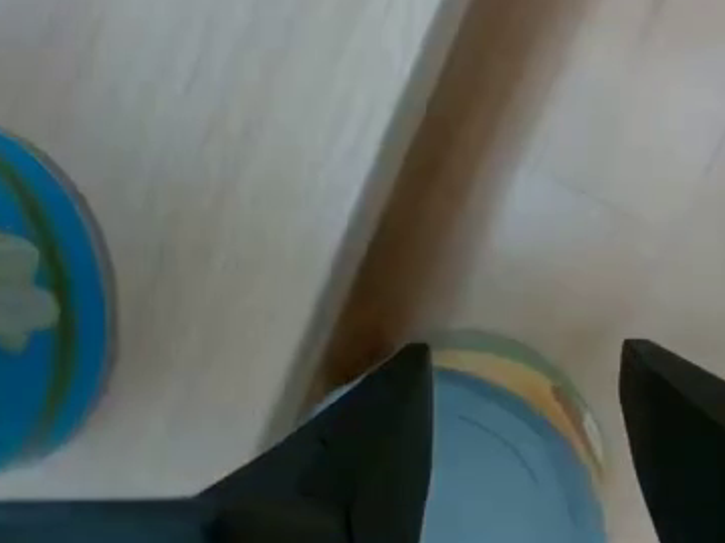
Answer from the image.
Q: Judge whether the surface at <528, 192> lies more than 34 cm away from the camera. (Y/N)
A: N
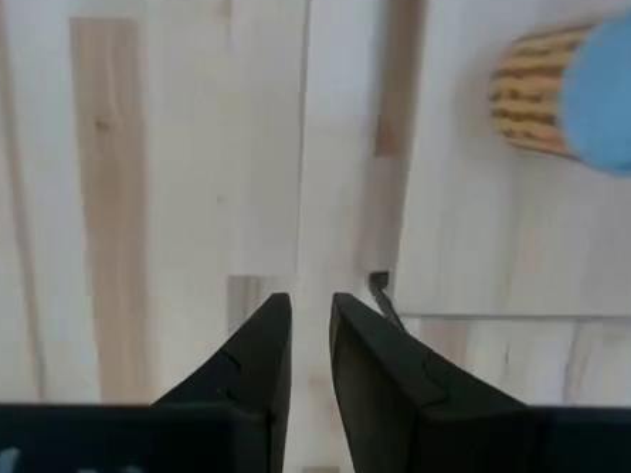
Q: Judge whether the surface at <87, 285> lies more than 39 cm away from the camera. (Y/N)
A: N
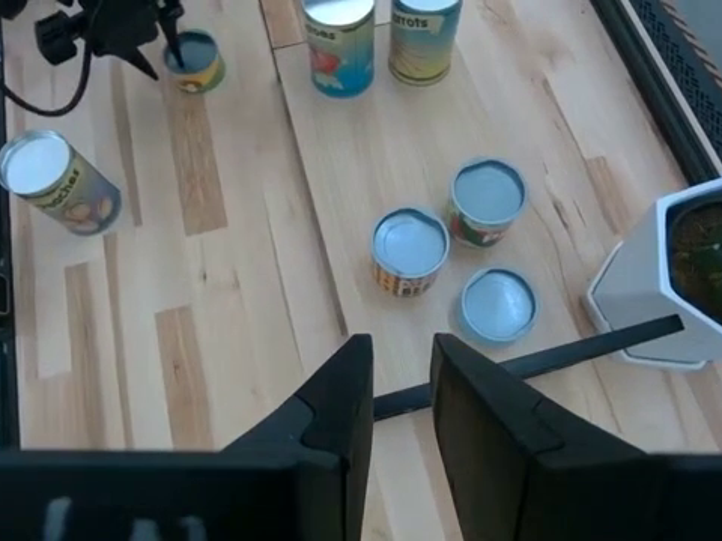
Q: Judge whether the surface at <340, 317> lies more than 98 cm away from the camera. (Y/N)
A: N
